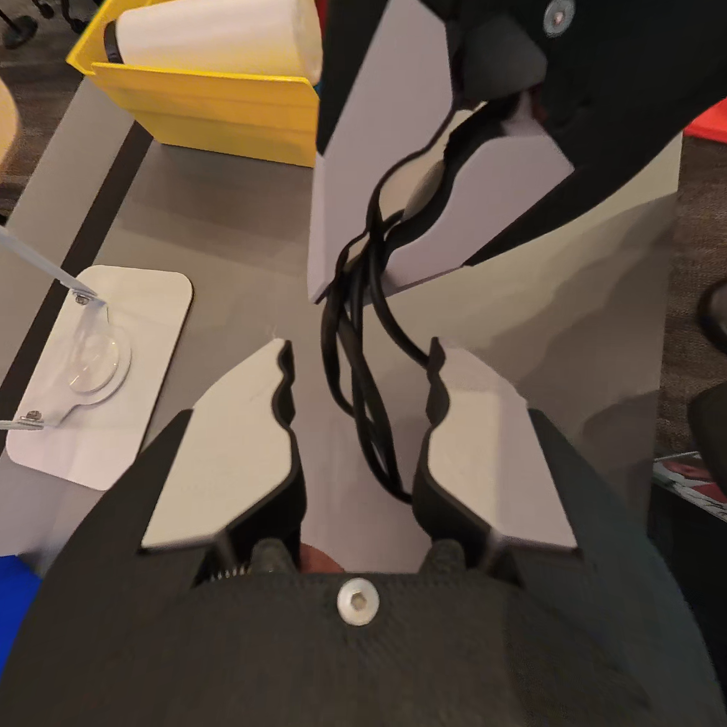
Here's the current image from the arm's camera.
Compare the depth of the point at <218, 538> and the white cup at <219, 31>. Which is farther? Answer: The white cup at <219, 31> is the more distant one.
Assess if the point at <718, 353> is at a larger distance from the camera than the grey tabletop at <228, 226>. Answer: yes
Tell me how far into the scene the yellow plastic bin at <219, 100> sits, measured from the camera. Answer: Depth: 31.0 cm.
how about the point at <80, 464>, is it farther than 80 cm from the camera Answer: no
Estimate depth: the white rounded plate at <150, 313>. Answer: 35.4 cm from the camera.
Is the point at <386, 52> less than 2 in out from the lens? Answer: no
